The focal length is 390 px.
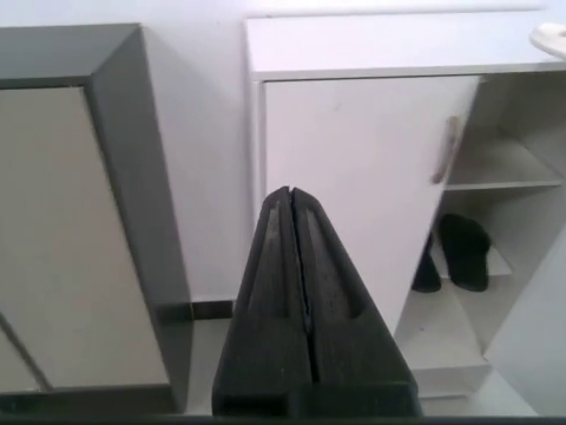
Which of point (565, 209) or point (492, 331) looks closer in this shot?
point (565, 209)

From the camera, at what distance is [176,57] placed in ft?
2.071

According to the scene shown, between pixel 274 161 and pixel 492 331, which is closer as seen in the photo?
pixel 274 161

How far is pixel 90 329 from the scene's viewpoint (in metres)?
0.627

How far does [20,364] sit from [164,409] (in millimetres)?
309

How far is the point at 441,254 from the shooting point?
783mm

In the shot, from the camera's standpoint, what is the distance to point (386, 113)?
43.8 centimetres

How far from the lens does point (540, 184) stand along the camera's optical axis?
62.4 centimetres

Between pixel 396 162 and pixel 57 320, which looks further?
pixel 57 320

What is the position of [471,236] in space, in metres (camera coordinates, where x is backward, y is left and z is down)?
(-0.787, -0.365, 0.047)

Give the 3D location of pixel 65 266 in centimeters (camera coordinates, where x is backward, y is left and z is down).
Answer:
(-52.9, 30.6, 7.5)

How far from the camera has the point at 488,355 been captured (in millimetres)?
837

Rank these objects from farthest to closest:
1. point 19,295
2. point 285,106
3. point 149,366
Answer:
point 149,366, point 19,295, point 285,106

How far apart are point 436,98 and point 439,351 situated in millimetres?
610

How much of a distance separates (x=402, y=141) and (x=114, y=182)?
1.113ft

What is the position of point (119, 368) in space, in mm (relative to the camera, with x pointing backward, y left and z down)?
(-709, 307, 293)

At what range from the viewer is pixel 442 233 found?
81.9 centimetres

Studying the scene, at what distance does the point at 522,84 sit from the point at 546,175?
177 mm

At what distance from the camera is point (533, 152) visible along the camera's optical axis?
68.2 centimetres

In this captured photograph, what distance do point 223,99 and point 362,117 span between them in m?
0.320

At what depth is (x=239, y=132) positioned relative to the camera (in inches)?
28.33

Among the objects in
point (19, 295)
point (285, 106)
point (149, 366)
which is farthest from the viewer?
point (149, 366)

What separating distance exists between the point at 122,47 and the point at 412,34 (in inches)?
14.74
